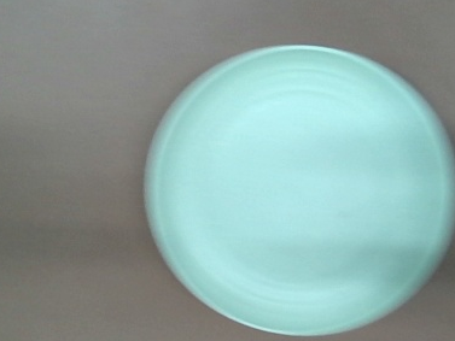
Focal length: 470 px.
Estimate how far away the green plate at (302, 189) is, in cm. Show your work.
Real span ≈ 22.4 cm
Edge pixels: (301, 46), (301, 335)
Apparent span = 335 - 46 = 289 px
Depth = focal length × real span / apparent span = 470 × 22.4 / 289 = 36.4 cm
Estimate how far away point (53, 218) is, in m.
0.406
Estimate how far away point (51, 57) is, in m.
0.367
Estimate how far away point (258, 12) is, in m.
0.339
